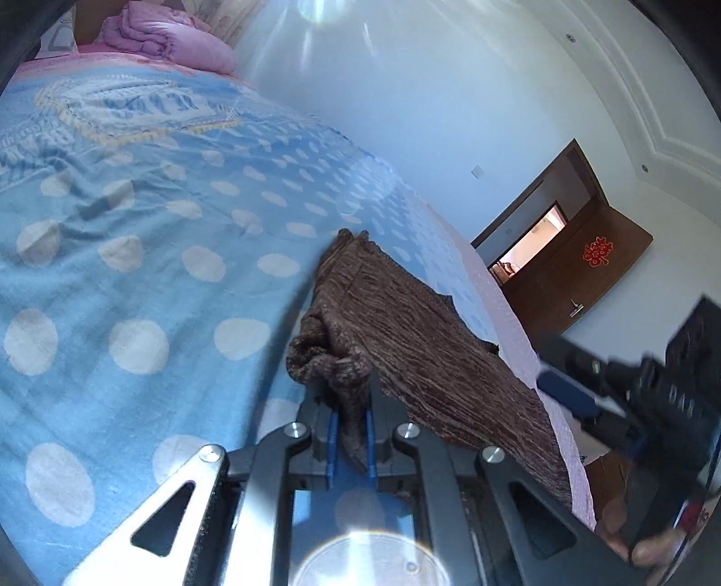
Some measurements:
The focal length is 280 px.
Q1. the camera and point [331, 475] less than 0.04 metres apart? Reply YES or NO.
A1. NO

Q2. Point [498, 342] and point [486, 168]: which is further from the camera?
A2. point [486, 168]

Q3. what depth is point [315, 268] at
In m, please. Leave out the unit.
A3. 0.224

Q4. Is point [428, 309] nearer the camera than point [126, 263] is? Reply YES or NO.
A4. NO

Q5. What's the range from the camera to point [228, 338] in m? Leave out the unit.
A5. 0.130

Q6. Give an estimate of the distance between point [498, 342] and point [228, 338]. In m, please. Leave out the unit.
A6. 0.466

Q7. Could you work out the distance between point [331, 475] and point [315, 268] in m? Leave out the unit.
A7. 0.176

